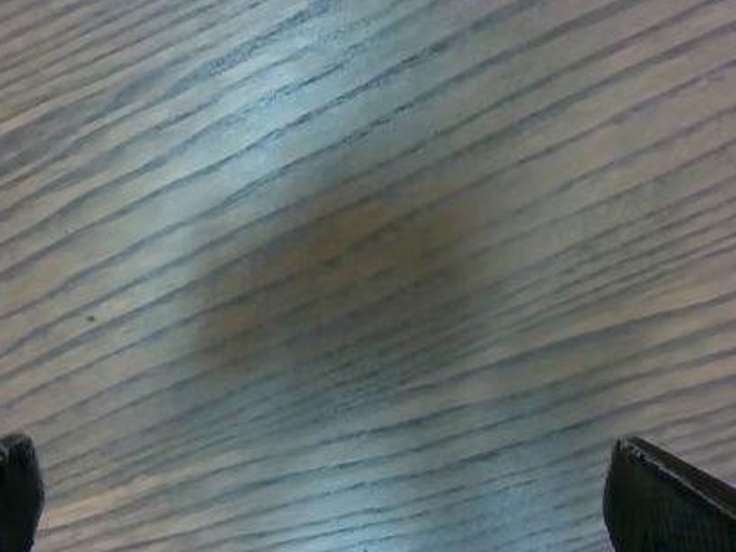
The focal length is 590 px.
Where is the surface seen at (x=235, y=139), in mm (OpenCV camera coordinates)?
(-41, -42, 176)

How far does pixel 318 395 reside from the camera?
191 mm

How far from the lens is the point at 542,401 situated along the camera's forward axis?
194 mm

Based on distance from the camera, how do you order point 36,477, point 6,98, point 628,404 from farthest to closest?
point 628,404
point 6,98
point 36,477

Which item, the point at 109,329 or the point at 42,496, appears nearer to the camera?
the point at 42,496

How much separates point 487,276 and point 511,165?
3.5 centimetres

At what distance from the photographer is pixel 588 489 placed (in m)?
0.200

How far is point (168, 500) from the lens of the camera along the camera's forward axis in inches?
7.74

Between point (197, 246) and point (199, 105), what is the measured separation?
0.143ft

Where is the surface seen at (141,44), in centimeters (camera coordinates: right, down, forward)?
(-6.9, -7.0, 16.9)

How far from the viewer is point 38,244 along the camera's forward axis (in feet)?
0.588

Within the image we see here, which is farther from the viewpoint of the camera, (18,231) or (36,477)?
(18,231)

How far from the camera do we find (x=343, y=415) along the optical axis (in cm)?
19.3

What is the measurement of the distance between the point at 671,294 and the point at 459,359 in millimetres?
68

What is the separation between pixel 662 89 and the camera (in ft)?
0.582

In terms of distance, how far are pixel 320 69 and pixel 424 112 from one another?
0.112 ft

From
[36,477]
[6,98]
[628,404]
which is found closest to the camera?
[36,477]

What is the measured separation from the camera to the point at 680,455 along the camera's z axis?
0.652 feet

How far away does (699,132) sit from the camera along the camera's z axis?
0.180 meters

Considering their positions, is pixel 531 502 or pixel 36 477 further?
pixel 531 502

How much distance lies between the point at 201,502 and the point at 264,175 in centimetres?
11.2

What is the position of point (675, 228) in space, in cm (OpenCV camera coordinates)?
(9.3, -1.5, 18.5)

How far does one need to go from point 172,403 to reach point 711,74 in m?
0.194
